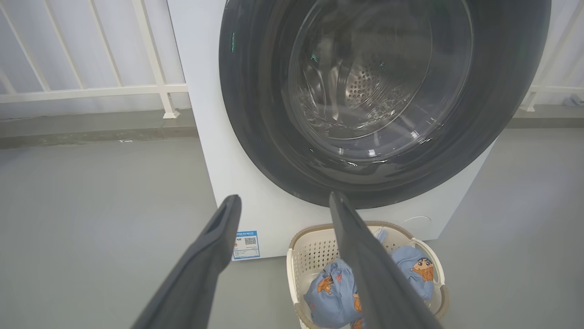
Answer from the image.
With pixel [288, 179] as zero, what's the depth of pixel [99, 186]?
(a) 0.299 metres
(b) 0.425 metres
(b)
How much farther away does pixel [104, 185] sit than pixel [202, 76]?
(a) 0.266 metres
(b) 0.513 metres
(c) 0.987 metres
(b)
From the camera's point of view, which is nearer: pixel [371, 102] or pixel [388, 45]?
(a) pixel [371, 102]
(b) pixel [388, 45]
(b)
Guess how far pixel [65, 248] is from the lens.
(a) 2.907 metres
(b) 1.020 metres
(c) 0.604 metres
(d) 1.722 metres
(c)
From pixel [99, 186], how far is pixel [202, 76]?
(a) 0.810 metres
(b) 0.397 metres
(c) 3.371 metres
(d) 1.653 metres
(a)
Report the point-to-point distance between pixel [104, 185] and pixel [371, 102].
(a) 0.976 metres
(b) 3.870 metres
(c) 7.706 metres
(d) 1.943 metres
(a)
